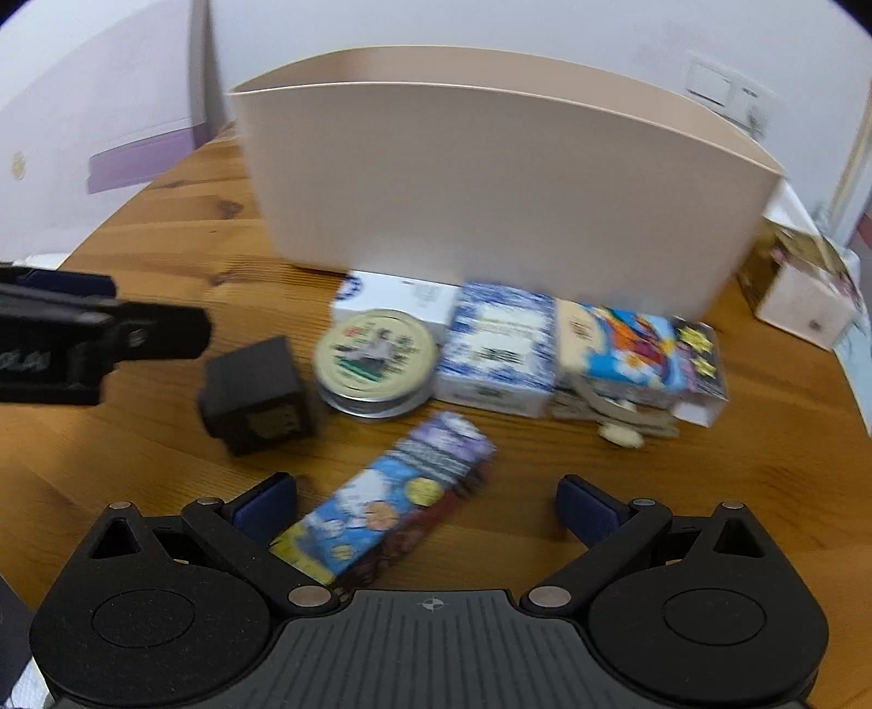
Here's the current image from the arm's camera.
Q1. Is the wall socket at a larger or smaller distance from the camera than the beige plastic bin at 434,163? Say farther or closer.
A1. Farther.

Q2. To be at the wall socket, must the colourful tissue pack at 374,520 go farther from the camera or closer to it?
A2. Farther.

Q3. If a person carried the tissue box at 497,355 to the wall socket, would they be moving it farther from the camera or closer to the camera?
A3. Farther.

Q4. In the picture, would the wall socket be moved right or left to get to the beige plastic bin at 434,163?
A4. Left.

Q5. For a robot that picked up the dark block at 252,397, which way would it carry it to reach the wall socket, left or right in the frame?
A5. Right.

